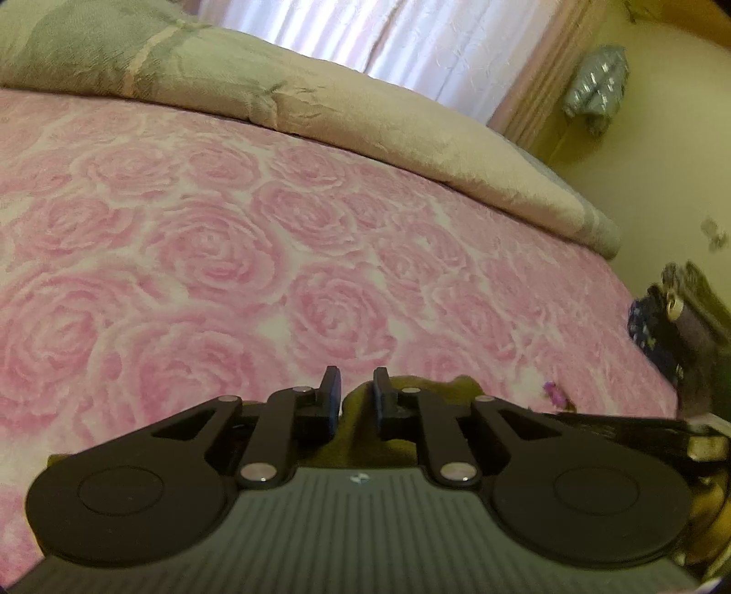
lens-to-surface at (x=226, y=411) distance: 0.085 metres
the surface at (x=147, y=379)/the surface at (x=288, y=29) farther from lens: the surface at (x=288, y=29)
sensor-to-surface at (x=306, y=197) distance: 0.389 metres
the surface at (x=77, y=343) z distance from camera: 0.146 metres
